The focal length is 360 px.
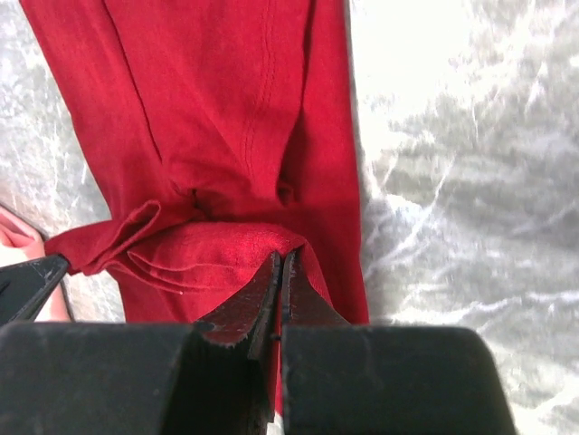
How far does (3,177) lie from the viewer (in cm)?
43.3

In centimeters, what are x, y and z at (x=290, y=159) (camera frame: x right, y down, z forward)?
(-0.3, -3.0, 19.0)

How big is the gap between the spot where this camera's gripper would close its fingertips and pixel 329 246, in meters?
0.052

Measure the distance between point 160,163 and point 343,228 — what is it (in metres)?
0.136

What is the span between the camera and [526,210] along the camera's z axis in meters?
0.144

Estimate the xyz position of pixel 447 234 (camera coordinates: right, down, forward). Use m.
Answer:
(0.071, 0.009, 0.166)

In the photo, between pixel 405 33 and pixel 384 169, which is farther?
pixel 384 169

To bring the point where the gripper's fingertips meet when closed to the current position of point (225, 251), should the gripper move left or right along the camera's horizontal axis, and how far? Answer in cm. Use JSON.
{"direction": "left", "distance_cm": 3.2}

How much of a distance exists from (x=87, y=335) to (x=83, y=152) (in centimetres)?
31.5

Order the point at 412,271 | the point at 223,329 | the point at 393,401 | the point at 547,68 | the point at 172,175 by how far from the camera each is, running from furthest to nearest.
the point at 172,175
the point at 412,271
the point at 547,68
the point at 223,329
the point at 393,401

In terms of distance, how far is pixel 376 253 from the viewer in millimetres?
191

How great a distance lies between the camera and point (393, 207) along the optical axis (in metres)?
0.175

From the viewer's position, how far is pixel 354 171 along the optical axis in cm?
17.5

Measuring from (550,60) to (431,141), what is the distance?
1.92 inches

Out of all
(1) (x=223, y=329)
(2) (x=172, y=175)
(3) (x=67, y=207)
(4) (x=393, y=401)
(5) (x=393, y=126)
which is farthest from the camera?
(3) (x=67, y=207)

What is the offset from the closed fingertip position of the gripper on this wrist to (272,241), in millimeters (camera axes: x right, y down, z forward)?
(-6, -7, 14)

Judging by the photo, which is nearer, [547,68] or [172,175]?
[547,68]

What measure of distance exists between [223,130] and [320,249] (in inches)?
3.38

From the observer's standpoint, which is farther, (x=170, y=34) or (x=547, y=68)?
(x=170, y=34)

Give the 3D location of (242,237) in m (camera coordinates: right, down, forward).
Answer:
(-0.028, 0.011, 0.182)

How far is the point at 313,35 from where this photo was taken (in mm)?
160

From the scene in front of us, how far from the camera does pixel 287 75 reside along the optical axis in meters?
0.172

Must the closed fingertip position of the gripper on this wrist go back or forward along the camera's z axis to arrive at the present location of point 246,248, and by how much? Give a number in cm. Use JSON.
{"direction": "forward", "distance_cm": 2.7}

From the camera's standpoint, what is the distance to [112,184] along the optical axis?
283 mm

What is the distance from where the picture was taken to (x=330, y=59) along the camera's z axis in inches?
6.28

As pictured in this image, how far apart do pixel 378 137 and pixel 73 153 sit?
0.941 ft

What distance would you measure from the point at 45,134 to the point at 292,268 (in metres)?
0.334
